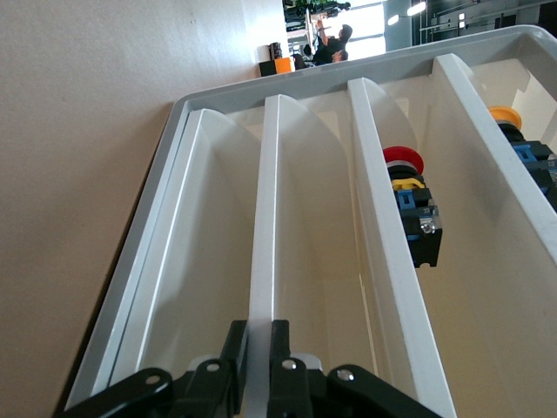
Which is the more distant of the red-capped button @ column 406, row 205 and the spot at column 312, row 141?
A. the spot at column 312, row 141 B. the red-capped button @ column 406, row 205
A
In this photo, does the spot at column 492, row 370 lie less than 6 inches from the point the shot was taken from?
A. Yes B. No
B
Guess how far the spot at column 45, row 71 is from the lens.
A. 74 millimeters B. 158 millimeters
B
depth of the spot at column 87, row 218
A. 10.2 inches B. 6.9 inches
B
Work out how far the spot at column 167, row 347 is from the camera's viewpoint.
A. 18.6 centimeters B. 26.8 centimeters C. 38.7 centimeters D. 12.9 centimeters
A
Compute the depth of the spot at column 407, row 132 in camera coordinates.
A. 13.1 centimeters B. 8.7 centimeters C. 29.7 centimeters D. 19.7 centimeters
C
